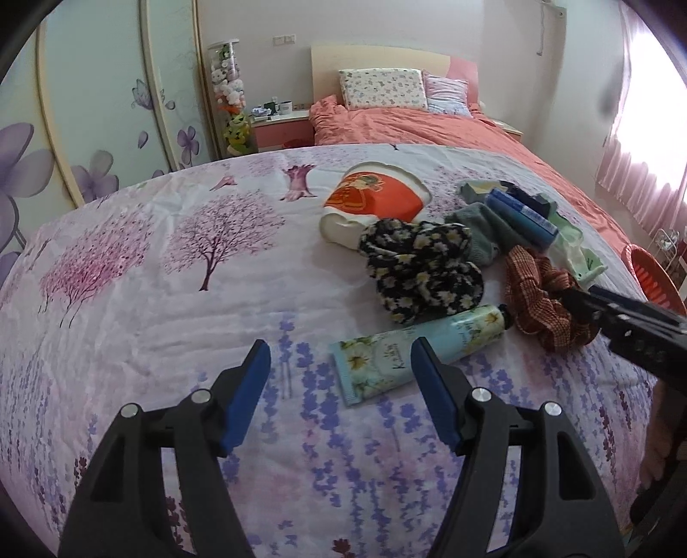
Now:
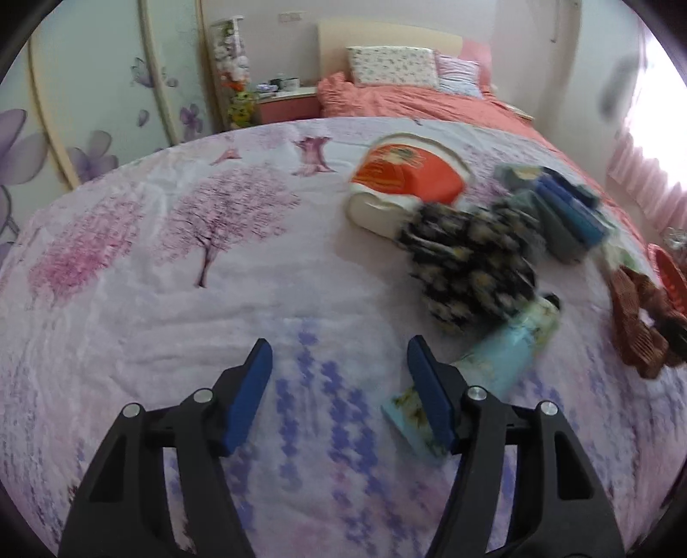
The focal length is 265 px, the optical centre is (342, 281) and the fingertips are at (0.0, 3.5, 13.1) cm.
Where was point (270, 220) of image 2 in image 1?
[260, 237]
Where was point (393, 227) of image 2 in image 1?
[358, 240]
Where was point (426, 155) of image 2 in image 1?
[386, 180]
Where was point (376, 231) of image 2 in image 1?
[345, 245]
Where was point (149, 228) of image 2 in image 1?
[159, 243]
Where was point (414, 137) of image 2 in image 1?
[380, 164]
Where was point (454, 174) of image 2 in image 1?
[412, 194]
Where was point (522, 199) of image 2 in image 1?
[471, 211]
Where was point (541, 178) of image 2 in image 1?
[493, 191]
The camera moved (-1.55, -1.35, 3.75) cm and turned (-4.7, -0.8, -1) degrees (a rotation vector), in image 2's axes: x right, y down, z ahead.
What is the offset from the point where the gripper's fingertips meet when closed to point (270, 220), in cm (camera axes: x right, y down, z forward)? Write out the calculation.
In image 1: (260, 237)
Lens distortion: small
With the camera's turn undone = (260, 237) rotated by (4.7, 0.8, 1) degrees = (264, 213)
Disparity in y = 213 − 220 = -7 px, too small to triangulate
Depth ≈ 18.0 cm
Right of the camera ≈ -5.1 cm
Down from the camera ≈ -4.3 cm
From the fingertips = (right, down, depth) − fingertips = (-5.1, -4.3, 18.0) − (0.0, 3.5, 13.1) = (-5.1, -7.8, 4.9) cm
Would the fingertips close on that exact spot? no
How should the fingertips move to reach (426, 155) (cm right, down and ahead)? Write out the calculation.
In image 1: (386, 180)
Lens distortion: too large to triangulate
Depth ≈ 15.9 cm
Right of the camera ≈ 5.7 cm
Down from the camera ≈ -8.5 cm
From the fingertips = (right, down, depth) − fingertips = (5.7, -8.5, 15.9) − (0.0, 3.5, 13.1) = (5.7, -12.0, 2.8) cm
Would the fingertips close on that exact spot? no
